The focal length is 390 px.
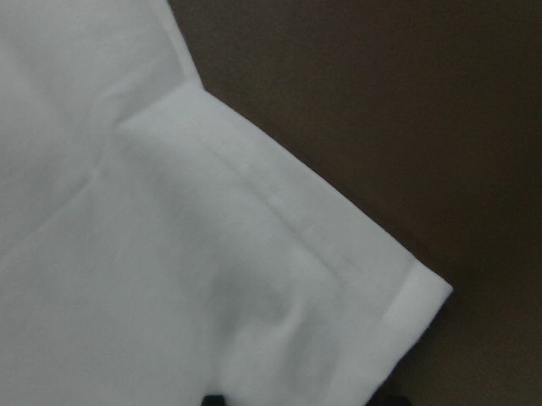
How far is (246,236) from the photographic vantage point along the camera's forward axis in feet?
0.45

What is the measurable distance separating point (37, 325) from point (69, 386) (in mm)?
24

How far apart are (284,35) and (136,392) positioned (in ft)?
0.47

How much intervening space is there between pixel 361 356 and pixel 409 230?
0.161 feet

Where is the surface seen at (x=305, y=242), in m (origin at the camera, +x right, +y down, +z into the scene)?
(0.012, 0.015, 0.142)

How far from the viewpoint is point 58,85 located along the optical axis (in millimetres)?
142

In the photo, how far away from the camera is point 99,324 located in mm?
139

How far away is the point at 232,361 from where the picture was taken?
0.451 ft

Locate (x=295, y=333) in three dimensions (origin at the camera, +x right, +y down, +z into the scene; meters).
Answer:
(0.008, 0.046, 0.136)

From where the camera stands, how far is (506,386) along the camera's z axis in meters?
0.14

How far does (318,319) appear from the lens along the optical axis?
138mm

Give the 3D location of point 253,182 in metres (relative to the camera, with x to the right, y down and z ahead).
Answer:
(-0.007, -0.007, 0.143)

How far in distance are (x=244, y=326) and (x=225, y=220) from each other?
38mm

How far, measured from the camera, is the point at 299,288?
0.453ft

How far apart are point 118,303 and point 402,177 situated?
11.4 centimetres

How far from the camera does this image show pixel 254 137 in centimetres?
14.4

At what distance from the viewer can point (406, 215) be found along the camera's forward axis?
0.484ft

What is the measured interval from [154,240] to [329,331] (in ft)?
0.23
